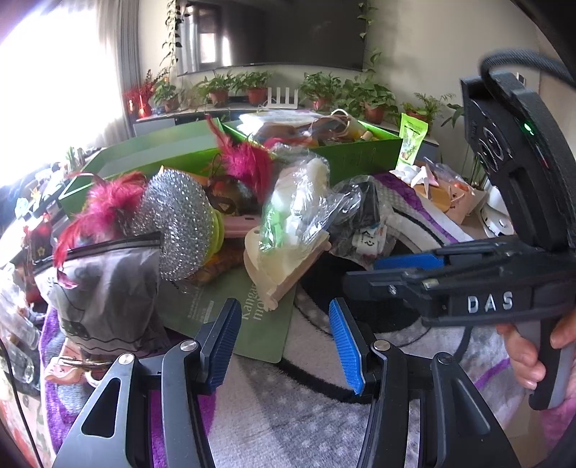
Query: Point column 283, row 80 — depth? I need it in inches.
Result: 50.0 inches
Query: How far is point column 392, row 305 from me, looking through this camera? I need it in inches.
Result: 6.8 inches
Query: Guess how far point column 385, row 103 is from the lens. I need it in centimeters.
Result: 97.5 centimeters
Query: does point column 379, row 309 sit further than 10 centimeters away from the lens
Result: yes
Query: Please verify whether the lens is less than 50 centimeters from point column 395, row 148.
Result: yes
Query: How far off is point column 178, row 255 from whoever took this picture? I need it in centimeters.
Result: 12.2 centimeters
